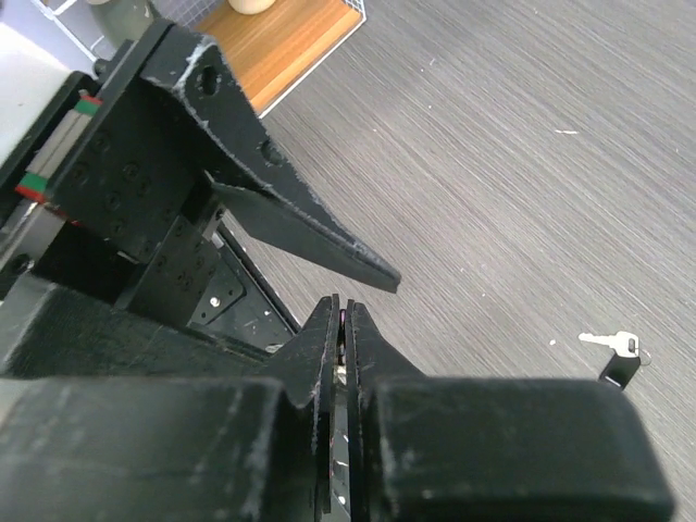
the surface at 295,127 range from camera = 542 mm
the surface at 620,307 range from camera = 419 mm
the surface at 77,495 range from camera = 29 mm
the surface at 236,101 range from camera = 128 mm
the surface at 431,450 range from camera = 33 mm
the surface at 128,237 range from camera = 129 mm
estimated 3D distance, the surface at 431,450 to the surface at 295,127 = 546 mm
lens-to-surface at 364,185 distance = 502 mm
